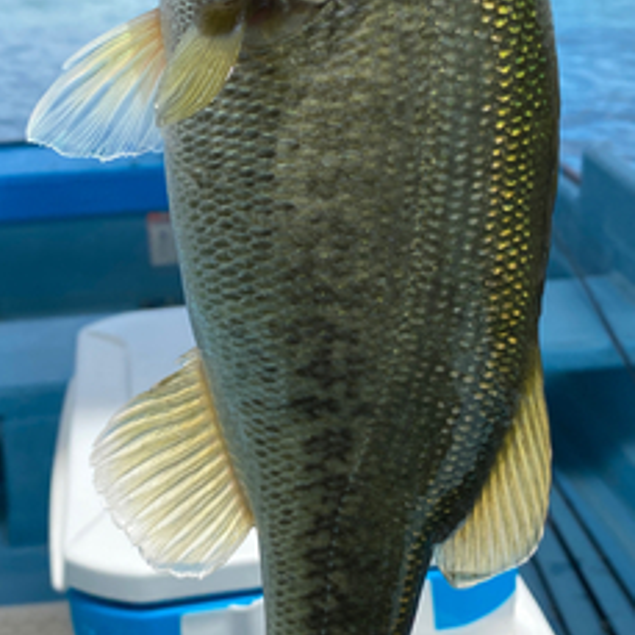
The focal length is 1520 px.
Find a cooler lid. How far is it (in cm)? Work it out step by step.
Pixel: (73, 489)
Endpoints: (112, 317), (128, 603)
Size in pixels = sqrt((128 - 112)^2 + (603 - 317)^2) = 286 px
Real size: about 20.7 cm
Distance from the camera = focal length * real size / size in pixels = 1520 * 20.7 / 286 = 110.0 cm
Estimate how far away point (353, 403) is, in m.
0.619
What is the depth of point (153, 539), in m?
0.644
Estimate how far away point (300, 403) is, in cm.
62.2
